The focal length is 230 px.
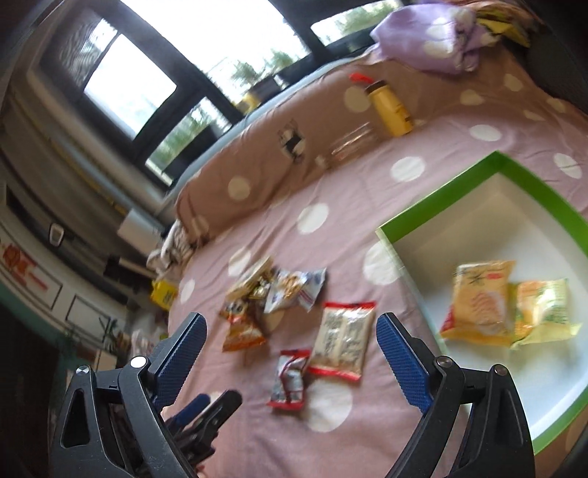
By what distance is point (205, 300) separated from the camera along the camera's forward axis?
512mm

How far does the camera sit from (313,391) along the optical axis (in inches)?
9.66

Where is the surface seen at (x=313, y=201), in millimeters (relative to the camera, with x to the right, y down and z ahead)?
(46, -108, 479)

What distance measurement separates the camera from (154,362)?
7.0 cm

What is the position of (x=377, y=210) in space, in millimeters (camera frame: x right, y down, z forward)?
(142, -69, 355)

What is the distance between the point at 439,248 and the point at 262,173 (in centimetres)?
49.7

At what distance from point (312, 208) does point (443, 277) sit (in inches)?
11.81

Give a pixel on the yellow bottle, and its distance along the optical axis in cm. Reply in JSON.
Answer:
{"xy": [391, 109], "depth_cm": 41.3}

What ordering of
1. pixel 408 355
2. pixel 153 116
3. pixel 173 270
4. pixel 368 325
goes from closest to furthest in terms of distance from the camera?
pixel 408 355 < pixel 368 325 < pixel 173 270 < pixel 153 116

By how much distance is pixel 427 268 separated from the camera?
0.248m

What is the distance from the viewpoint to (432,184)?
308 millimetres

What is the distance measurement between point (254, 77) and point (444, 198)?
125.3cm

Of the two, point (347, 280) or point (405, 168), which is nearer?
point (347, 280)

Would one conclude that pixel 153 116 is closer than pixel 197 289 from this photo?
No

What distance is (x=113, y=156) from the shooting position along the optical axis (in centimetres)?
99.3

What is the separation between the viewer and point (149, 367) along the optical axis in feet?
0.220

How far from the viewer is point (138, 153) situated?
1089 mm

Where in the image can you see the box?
(529, 220)

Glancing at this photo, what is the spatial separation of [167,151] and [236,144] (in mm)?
944

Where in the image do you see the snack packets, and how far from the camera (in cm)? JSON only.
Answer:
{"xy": [343, 339], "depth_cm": 25.4}
